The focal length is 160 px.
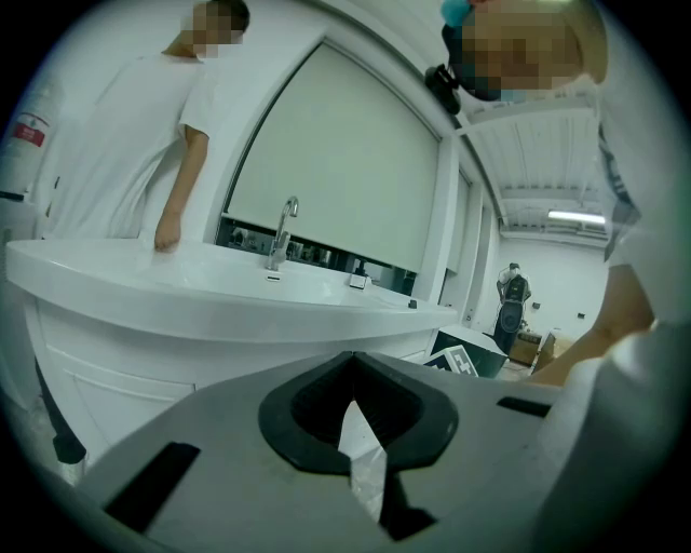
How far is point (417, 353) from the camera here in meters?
0.456

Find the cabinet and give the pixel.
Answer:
(140, 356)

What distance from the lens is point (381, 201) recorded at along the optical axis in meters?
1.082

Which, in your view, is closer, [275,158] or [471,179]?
[275,158]

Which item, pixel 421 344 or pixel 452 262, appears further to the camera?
pixel 452 262

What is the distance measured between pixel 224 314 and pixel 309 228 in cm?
77.2

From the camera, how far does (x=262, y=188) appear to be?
684mm

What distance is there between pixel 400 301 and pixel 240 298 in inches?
22.06

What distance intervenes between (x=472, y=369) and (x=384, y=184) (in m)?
1.190

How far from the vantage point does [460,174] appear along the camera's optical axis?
181.8cm

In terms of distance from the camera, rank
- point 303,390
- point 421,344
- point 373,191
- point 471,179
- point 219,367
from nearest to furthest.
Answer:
point 303,390 → point 219,367 → point 421,344 → point 373,191 → point 471,179

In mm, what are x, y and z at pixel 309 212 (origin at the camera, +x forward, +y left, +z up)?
(830, 213, 332)

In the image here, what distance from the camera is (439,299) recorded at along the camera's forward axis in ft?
7.225

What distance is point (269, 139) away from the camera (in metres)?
0.641

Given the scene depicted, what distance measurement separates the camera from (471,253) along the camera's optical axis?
1.948m

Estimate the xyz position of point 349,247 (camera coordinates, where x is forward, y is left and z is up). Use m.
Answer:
(1.005, -0.001, 0.163)

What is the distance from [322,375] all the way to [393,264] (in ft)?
4.070

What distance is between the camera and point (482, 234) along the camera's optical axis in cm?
241.8
